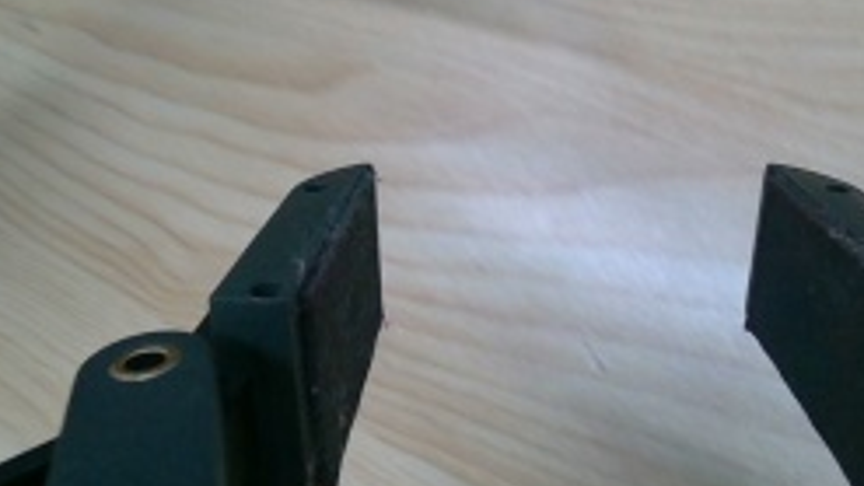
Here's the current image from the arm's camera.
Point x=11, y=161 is 0 millimetres above the tabletop.
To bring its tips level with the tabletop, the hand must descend 52 millimetres.
